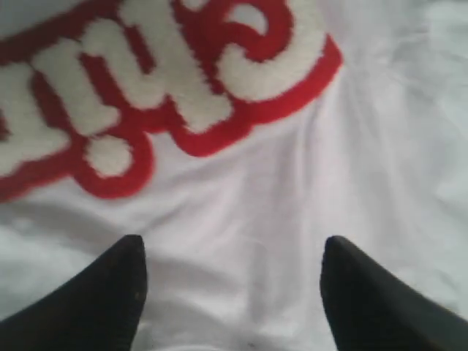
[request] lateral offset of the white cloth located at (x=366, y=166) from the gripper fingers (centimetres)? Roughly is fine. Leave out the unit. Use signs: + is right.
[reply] 6
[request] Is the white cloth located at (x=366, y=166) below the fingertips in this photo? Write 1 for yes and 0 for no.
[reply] 0
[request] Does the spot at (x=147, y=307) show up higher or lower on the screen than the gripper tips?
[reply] lower
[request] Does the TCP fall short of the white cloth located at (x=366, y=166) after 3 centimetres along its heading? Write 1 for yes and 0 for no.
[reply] 1
